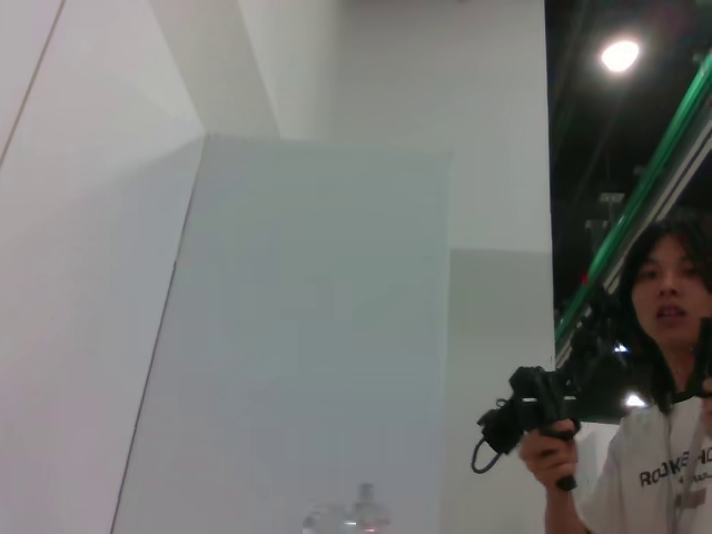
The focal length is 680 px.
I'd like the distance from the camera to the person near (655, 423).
1.12 meters
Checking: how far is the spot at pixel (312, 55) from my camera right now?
2.07 meters
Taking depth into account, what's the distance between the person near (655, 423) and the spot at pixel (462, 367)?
0.94 meters
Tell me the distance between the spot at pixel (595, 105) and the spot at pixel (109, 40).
3.93 meters
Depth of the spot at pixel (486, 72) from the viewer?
2.58 meters
